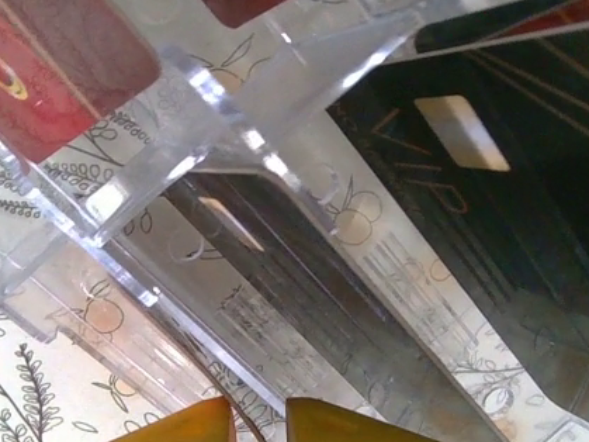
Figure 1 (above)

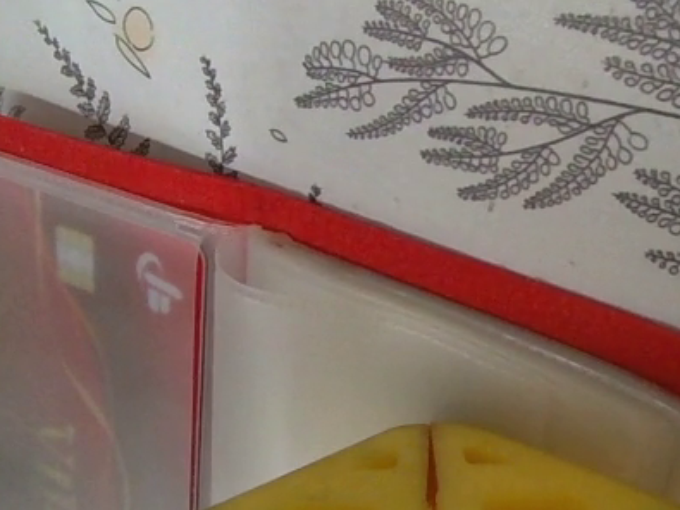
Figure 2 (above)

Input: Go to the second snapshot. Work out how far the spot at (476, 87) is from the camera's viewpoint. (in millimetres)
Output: It's 84 mm away.
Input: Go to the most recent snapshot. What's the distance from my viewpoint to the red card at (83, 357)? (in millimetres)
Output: About 132 mm.
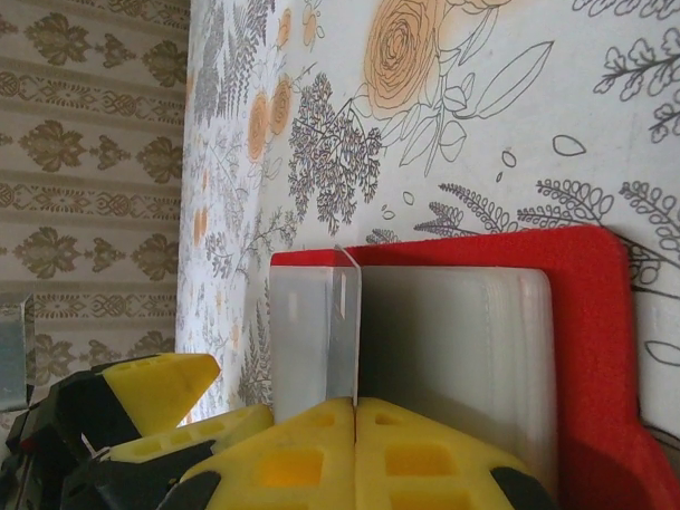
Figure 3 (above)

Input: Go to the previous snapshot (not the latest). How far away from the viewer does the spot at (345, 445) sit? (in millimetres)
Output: Its depth is about 107 mm.
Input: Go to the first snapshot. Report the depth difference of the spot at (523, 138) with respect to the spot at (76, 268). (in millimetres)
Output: -67 mm.
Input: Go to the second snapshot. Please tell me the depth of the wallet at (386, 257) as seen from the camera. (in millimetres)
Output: Approximately 98 mm.
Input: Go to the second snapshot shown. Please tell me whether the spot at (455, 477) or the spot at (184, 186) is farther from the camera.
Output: The spot at (184, 186) is farther.
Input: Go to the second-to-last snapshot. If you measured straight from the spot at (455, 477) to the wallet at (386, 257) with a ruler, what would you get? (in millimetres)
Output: 34 mm
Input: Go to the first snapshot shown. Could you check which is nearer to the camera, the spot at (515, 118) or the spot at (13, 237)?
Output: The spot at (515, 118) is closest.
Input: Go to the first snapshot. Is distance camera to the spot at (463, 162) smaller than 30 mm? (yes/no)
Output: No
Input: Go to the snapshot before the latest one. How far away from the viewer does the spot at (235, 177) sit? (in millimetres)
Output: The depth is 113 mm.
